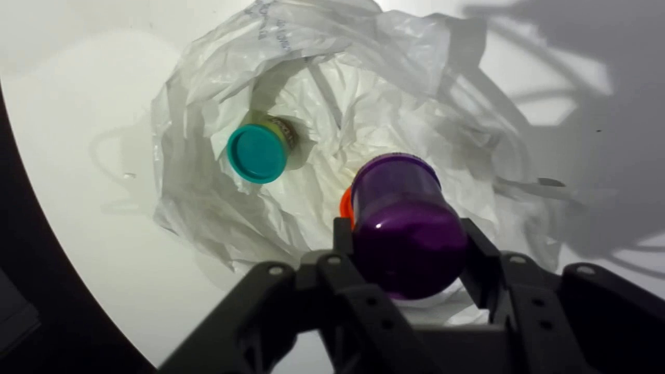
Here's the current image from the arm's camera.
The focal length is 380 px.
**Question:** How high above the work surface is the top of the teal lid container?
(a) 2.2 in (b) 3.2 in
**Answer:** (a) 2.2 in

